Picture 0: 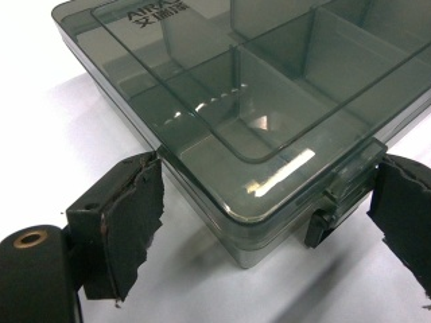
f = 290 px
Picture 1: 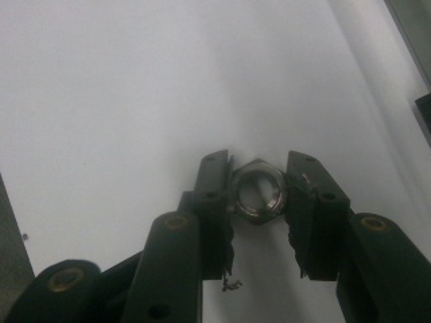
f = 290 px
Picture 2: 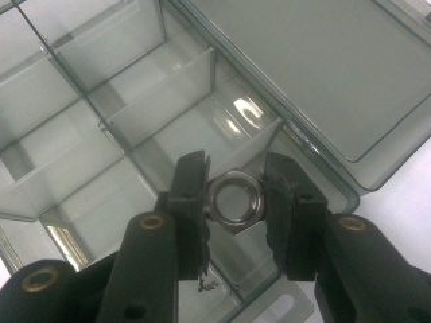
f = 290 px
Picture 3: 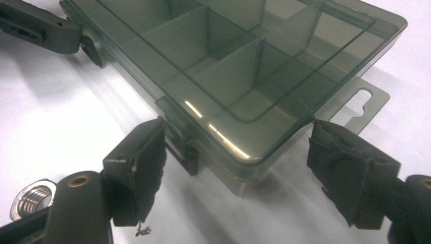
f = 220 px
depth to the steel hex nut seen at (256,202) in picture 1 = 4 inches
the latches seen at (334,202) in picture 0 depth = 3 inches
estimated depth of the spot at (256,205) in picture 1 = 4 inches
